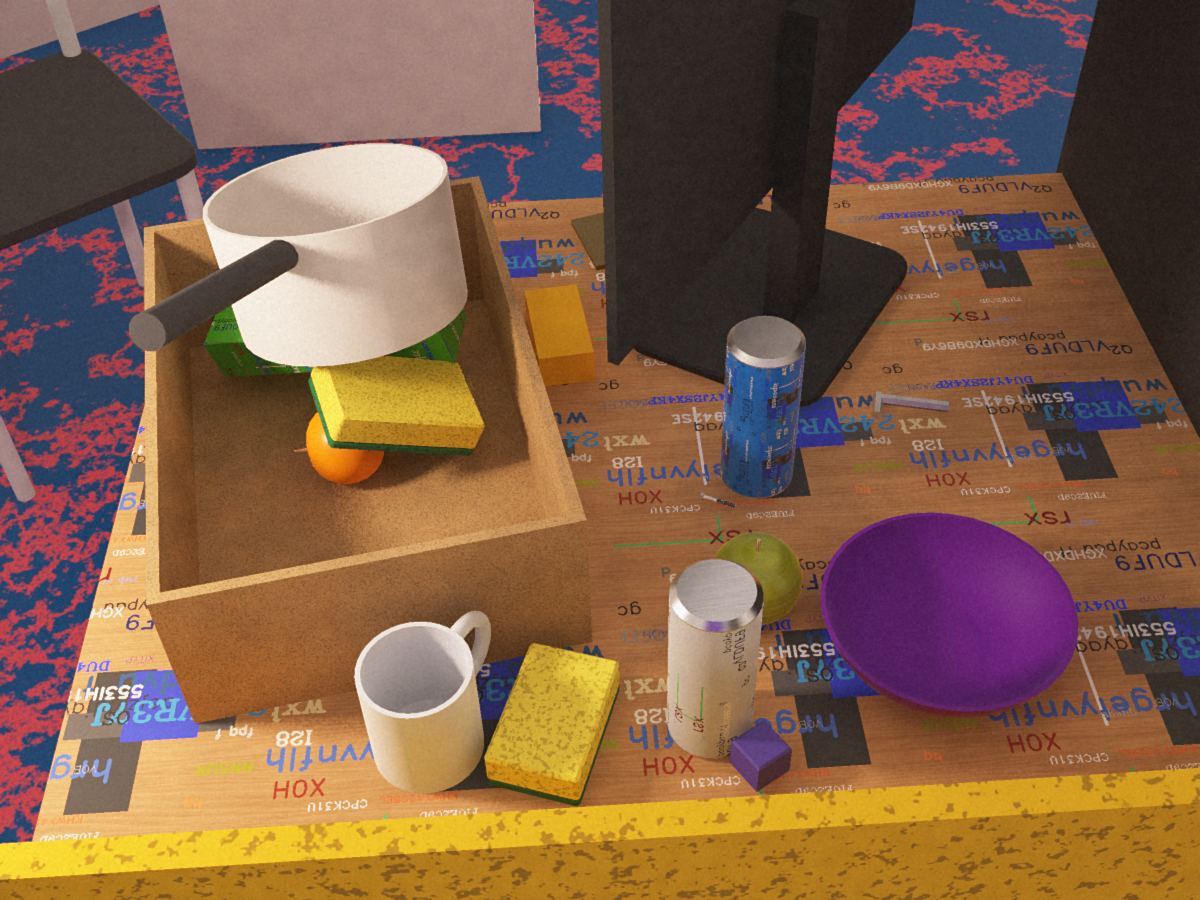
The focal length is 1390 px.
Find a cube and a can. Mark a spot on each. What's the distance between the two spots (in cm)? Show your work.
Cube: pixel (760, 755), depth ≈ 82.7 cm
Can: pixel (712, 655), depth ≈ 77.8 cm
Difference across the image ≈ 7.4 cm
Depth difference = 82.7 - 77.8 = 4.9 cm
Distance = sqrt(difference across the image^2 + depth difference^2) = sqrt(7.4^2 + 4.9^2) = 8.9 cm
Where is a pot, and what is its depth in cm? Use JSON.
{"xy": [328, 273], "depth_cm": 90.4}
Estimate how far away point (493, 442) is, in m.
1.054
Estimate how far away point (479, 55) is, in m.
2.732
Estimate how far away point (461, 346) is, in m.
1.135
